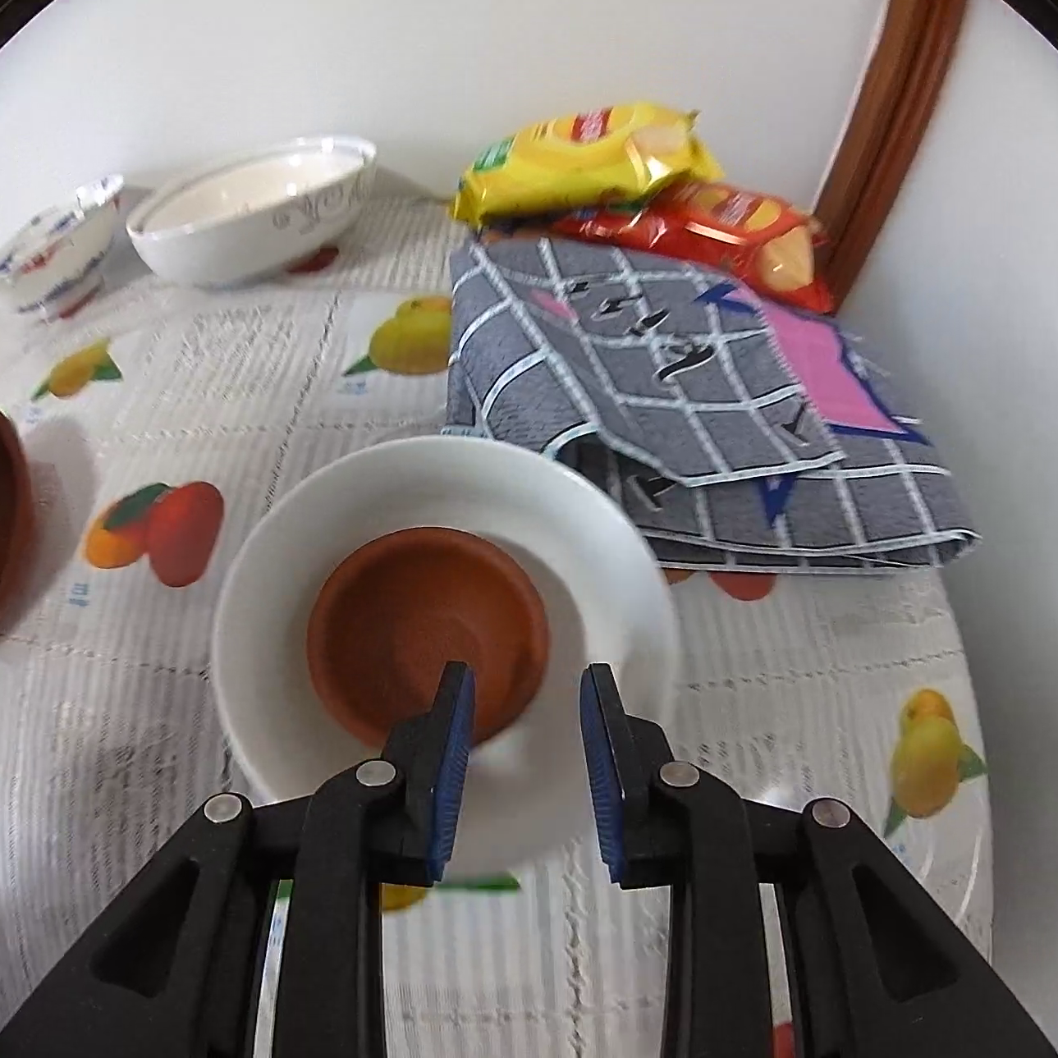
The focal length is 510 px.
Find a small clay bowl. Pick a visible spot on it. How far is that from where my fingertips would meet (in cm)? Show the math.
Where the fingertips would meet: at (532, 690), depth ≈ 12.9 cm
Small clay bowl: at (428, 632), depth ≈ 15.1 cm
Forward = object depth - fingertip depth = 15.1 - 12.9 = 2.2 cm
Right of the fingertips ≈ -3.2 cm
Down from the fingertips ≈ -1.2 cm
Straight-line distance = √(forward² + right² + down²) = √(2.2² + (-3.2)² + (-1.2)²) = 4.1 cm
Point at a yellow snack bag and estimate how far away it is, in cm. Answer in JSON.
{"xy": [583, 156], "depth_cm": 25.9}
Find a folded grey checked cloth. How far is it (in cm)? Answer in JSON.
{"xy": [698, 419], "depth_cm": 21.4}
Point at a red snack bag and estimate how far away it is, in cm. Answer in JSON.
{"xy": [731, 230], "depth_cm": 27.1}
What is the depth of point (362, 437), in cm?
22.1
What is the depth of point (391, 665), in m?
0.14
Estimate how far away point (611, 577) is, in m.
0.14
